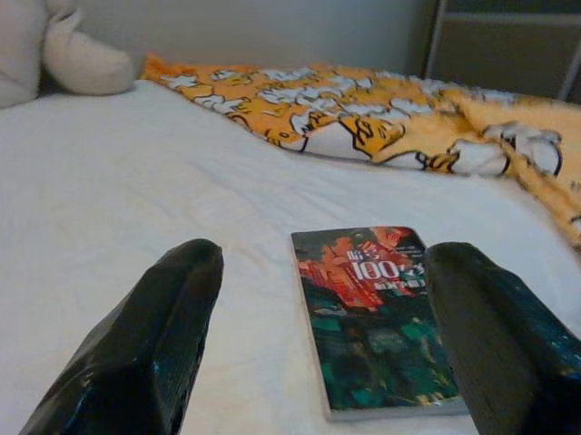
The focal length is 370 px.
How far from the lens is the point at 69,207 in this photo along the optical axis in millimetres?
437

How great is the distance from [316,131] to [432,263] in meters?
0.525

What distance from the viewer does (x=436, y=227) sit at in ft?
1.450

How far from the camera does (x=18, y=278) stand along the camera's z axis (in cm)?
32.4

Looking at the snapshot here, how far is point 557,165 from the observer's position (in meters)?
0.526

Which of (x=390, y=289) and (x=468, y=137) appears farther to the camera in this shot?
(x=468, y=137)

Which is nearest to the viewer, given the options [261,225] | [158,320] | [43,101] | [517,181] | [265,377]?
[158,320]

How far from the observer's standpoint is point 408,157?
58.4 cm

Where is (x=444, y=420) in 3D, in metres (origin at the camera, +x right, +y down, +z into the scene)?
(0.100, 0.136, 0.243)

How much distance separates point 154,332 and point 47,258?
1.176ft

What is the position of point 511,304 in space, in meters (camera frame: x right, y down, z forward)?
(0.041, 0.016, 0.069)

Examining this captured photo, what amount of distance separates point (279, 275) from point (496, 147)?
437mm

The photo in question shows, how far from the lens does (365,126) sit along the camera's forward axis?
1.973ft

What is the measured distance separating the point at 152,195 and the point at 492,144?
518 mm

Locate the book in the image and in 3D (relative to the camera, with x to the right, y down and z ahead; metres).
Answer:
(374, 315), at (0.067, 0.082, 0.305)

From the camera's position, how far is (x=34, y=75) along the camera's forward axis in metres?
0.868

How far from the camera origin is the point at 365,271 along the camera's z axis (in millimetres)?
350

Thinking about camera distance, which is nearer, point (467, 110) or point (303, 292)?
point (303, 292)
